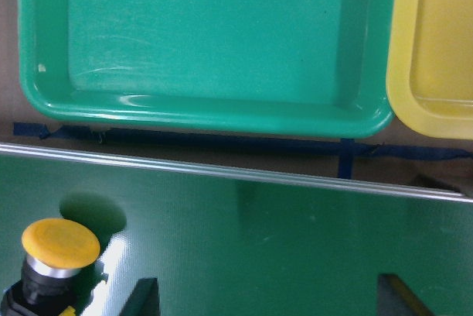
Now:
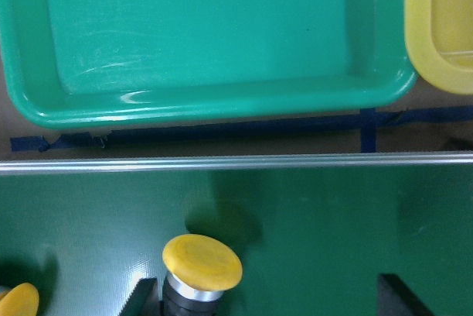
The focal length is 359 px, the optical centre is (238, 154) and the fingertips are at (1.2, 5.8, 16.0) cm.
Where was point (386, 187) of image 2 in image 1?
[363, 210]
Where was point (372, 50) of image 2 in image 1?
[357, 87]
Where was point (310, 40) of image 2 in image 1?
[303, 70]
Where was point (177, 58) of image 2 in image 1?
[180, 70]
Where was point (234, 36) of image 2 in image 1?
[235, 56]
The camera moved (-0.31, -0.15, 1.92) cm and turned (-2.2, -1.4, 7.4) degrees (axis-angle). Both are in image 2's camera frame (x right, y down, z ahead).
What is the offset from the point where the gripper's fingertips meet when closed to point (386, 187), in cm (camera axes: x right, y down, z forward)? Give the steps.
Same point in image 1: (363, 210)
Lens distortion: small
With the camera's turn undone = (363, 210) rotated by (2.2, 1.4, -7.4) degrees = (378, 179)
Disparity in x = 378 − 386 = -8 px, too small to triangulate
Depth by eye ≈ 17.4 cm
Right of the camera = (x − centre x) × depth ÷ focal length = (386 − 238) × 17.4 ÷ 359 = 7.2 cm
Down from the camera = (y − centre y) × depth ÷ focal length = (187 − 154) × 17.4 ÷ 359 = 1.6 cm
Offset = (right, down, depth) − fingertips = (7.2, 1.6, 17.4) − (1.2, 5.8, 16.0) = (6.0, -4.2, 1.4) cm
Would closing now pinch that exact spot? no
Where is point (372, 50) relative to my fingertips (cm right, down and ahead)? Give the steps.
Same point in image 1: (357, 87)
Lens distortion: small
With the camera's turn undone = (357, 87) rotated by (2.2, 1.4, -7.4) degrees = (357, 56)
Disparity in x = 357 − 372 = -15 px
Pixels from centre = 357 − 238 = 119 px
Depth = (focal length × move right − pixels from centre × move ahead) ÷ disparity = (359 × (-0.31) − 119 × 1.92) ÷ (-15) = (-111.29 − 228.48) ÷ (-15) = -339.77 ÷ (-15) = 22.7 cm
Right of the camera = (x − centre x) × depth ÷ focal length = (372 − 238) × 22.7 ÷ 359 = 8.5 cm
Down from the camera = (y − centre y) × depth ÷ focal length = (50 − 154) × 22.7 ÷ 359 = -6.6 cm
Offset = (right, down, depth) − fingertips = (8.5, -6.6, 22.7) − (1.2, 5.8, 16.0) = (7.3, -12.4, 6.7) cm
Would closing now pinch that exact spot? no
